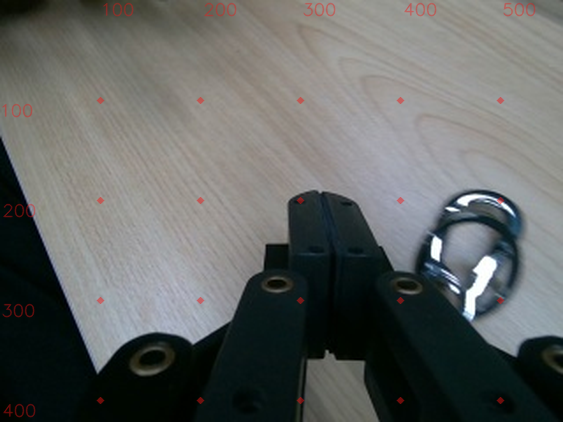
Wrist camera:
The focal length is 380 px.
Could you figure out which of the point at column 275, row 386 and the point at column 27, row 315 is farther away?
the point at column 27, row 315

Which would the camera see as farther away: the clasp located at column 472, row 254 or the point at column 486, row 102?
the point at column 486, row 102

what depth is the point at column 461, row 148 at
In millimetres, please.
132 mm

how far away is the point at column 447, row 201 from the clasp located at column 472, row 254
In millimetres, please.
19 mm

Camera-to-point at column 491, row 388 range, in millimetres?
48 mm

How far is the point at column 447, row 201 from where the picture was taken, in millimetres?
124 mm

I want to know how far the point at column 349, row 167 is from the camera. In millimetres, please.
135 mm

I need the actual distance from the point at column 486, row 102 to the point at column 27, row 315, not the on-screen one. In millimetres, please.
178 mm

